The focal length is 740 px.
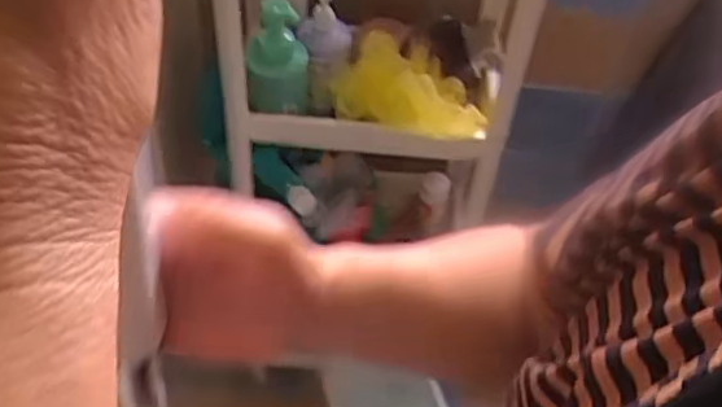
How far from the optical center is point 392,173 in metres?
1.121

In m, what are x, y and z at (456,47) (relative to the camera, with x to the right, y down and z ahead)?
(0.127, -0.207, 0.970)

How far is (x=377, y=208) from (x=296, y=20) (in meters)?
0.342

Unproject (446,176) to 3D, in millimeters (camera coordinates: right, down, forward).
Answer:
(133, -41, 1142)

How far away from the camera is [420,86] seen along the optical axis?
90.5 cm

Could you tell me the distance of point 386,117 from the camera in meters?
0.923

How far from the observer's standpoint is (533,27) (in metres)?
0.817

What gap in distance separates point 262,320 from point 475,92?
0.716 m

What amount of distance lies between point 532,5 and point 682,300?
0.596 meters

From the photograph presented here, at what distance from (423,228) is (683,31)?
474mm

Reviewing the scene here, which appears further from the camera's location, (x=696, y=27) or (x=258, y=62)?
(x=696, y=27)

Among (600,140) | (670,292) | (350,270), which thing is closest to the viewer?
(670,292)

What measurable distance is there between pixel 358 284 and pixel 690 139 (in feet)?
0.487

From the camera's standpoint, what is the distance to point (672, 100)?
1.103 m

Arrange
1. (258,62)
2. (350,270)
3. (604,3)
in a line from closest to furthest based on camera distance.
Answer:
(350,270), (258,62), (604,3)

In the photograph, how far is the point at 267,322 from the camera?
30.5 centimetres

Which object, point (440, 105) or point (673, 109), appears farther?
point (673, 109)

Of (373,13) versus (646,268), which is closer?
(646,268)

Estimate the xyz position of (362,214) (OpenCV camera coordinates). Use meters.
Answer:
(0.002, 0.017, 1.105)

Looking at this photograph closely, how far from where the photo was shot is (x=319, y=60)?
89.5cm

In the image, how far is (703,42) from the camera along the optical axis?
1063 mm

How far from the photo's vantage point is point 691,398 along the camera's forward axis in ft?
0.684

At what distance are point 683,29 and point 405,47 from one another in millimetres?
404
